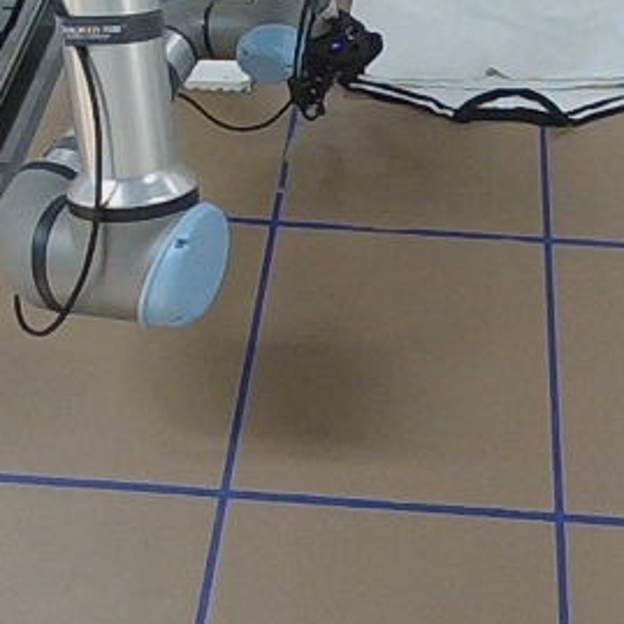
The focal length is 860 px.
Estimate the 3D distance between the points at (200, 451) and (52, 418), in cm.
19.7
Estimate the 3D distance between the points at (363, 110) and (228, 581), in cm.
74.9
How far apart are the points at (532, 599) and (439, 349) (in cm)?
32.8
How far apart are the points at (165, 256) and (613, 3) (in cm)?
106.8
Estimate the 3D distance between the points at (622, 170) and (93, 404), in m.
0.83
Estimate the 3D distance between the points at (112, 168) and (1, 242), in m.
0.15
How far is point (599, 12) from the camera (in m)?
1.50
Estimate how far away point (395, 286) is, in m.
1.19
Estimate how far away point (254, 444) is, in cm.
105.9
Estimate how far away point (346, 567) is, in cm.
97.2
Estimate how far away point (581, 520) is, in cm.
100.1
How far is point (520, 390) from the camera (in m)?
1.10
